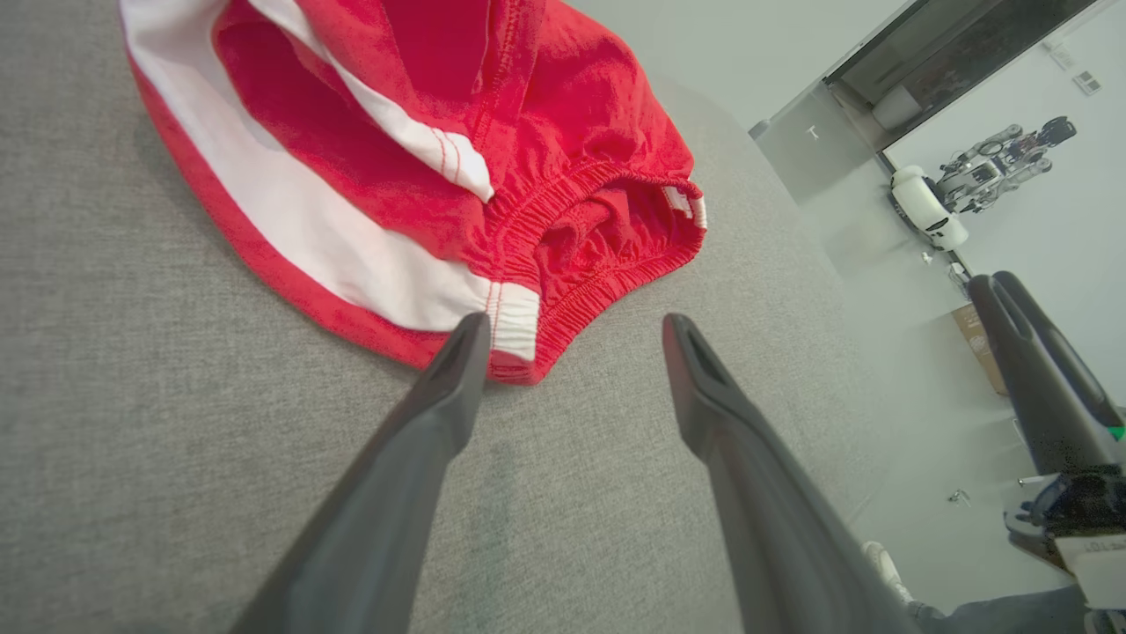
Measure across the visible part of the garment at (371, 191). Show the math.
Physical size ≈ 22.8 cm
Edge pixels: (194, 191), (699, 191)
Size in the image = 699 - 194 = 505 px
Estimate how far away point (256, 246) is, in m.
0.131
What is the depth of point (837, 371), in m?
0.372
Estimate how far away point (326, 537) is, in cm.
5.6
